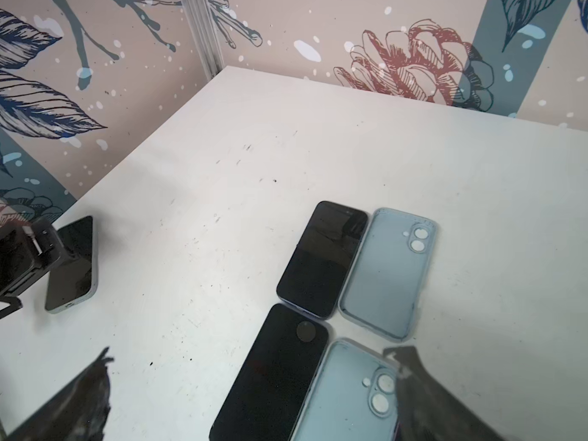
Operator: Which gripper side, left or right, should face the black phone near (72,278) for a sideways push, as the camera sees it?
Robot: left
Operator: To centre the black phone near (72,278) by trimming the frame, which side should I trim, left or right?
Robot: right
